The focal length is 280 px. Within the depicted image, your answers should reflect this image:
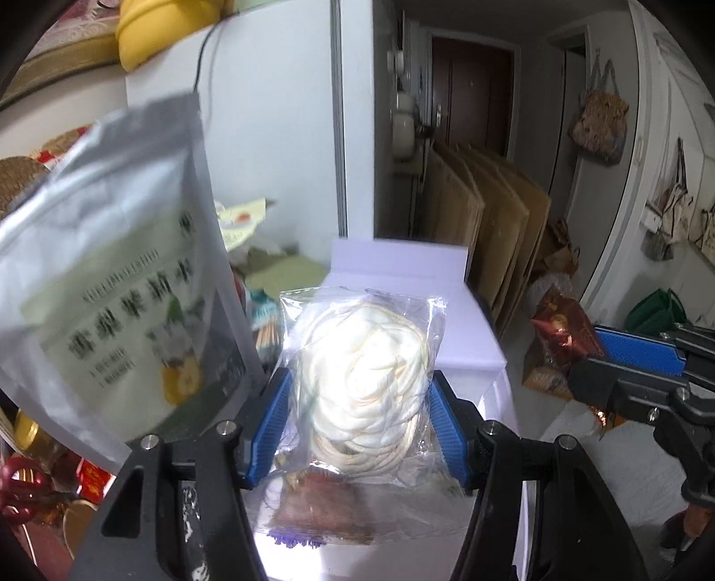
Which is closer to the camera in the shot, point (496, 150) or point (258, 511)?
point (258, 511)

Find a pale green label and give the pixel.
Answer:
(112,286)

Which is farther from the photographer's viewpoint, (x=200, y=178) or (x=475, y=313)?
(x=475, y=313)

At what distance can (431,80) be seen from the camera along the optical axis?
2.076 m

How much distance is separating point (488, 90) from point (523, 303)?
247.3 centimetres

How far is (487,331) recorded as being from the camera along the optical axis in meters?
0.286

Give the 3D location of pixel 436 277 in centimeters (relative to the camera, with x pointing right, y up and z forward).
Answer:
(13.0, 4.1, 42.9)

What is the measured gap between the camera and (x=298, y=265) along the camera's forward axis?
16.97 inches

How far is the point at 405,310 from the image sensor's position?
5.33 inches

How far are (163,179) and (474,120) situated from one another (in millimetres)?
3321

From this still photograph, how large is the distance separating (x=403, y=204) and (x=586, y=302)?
109.7 centimetres

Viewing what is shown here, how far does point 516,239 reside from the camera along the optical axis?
378 mm

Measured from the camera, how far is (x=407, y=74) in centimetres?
188.1

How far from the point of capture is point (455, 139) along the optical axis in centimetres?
259.4

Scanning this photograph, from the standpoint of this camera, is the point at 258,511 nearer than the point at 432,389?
No

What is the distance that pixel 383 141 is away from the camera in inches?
15.22

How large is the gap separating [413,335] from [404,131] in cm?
105.9

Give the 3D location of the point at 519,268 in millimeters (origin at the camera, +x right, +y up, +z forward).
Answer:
(380, 79, 557)
